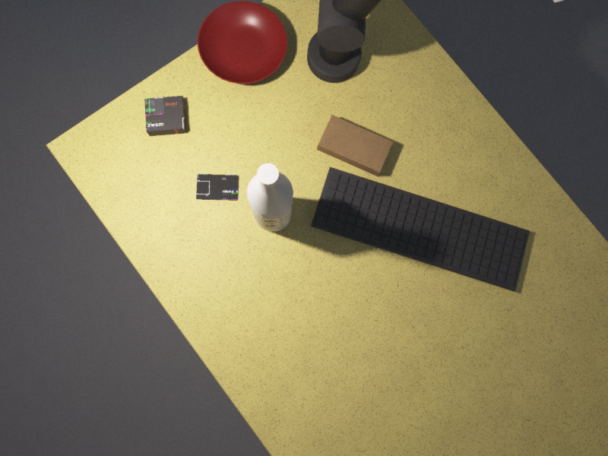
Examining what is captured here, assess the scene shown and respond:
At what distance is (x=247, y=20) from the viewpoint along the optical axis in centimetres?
97.7

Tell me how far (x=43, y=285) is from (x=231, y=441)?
2.785 ft

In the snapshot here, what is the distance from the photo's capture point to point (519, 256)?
3.022 ft

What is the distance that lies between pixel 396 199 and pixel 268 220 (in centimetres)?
28.8

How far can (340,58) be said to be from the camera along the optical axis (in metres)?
0.922

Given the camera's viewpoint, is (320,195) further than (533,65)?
No

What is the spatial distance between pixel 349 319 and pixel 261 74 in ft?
1.777

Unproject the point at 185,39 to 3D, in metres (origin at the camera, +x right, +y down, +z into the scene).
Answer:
(-0.456, -0.726, 1.748)

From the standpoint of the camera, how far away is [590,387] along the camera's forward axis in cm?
90.5

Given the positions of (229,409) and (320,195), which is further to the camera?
(229,409)

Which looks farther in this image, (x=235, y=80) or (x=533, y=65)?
(x=533, y=65)

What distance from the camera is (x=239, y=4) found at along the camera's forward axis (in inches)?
37.69

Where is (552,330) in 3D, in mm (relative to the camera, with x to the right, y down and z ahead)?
(503, 209, 918)

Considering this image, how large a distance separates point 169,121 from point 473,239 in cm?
66.5

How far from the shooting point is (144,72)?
1720 millimetres

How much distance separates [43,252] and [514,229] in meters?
1.513

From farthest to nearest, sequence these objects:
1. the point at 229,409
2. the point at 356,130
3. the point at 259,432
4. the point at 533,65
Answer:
1. the point at 533,65
2. the point at 229,409
3. the point at 356,130
4. the point at 259,432

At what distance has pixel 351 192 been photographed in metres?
0.925

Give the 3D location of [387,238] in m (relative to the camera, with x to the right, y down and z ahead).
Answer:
(0.168, 0.021, 0.914)

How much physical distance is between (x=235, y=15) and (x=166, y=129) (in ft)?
0.961

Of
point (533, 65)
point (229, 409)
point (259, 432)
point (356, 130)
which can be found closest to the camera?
point (259, 432)

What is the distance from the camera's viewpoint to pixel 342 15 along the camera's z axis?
78.7 cm

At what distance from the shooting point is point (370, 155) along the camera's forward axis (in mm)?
924
